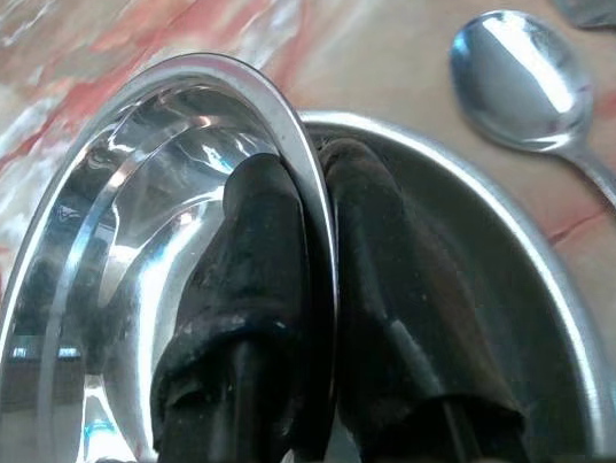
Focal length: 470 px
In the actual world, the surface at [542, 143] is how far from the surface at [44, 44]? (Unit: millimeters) About 404 mm
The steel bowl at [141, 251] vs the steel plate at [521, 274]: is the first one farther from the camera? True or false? True
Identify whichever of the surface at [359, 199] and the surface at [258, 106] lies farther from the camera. The surface at [258, 106]
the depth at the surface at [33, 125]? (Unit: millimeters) About 322 mm
